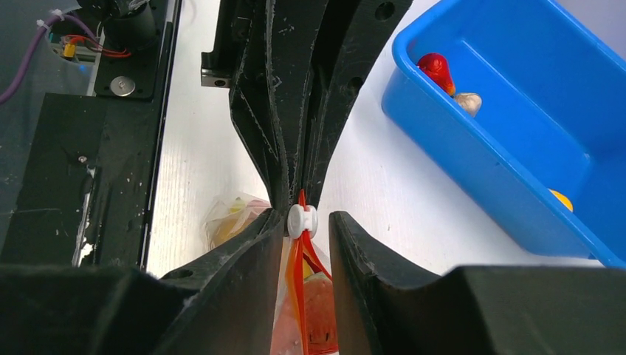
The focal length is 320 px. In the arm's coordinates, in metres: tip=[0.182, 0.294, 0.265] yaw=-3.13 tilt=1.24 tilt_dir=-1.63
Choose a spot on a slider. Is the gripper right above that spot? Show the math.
Slider: pixel (302, 220)
Spot straight below the gripper: (305, 215)
Error right in the picture ~ -0.002 m
Error up in the picture ~ -0.003 m
Picture right, in the arm's axes = (cos(yaw), sin(yaw)) = (cos(-3.13), sin(-3.13)) = (-1.000, -0.012)
Picture up, in the arm's axes = (-sin(yaw), cos(yaw)) = (0.012, -1.000)
Move = error right * picture right + error up * picture up = -0.002 * (-1.000, -0.012) + (-0.003) * (0.012, -1.000) = (0.002, 0.003) m
Target = tip + move = (0.182, 0.294) + (0.002, 0.003) = (0.184, 0.297) m
Distance to move = sqrt(0.002**2 + 0.003**2) = 0.004 m
Lined up (within 0.02 m)? 0.004 < 0.02, so yes
